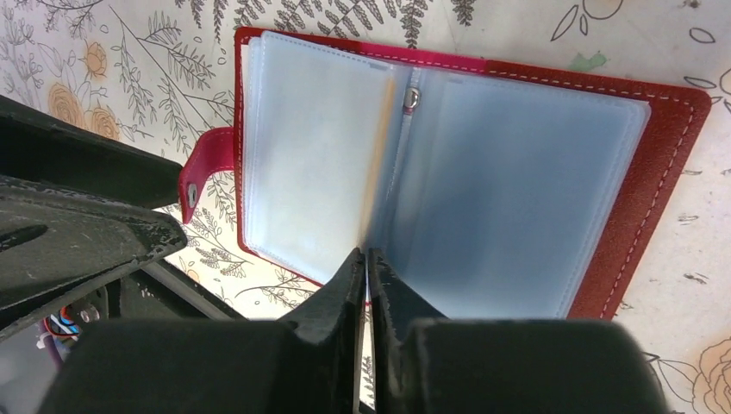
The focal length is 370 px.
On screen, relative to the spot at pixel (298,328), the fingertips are higher.
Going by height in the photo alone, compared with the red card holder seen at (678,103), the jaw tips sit lower.
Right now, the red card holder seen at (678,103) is 4 in from the gripper tips.
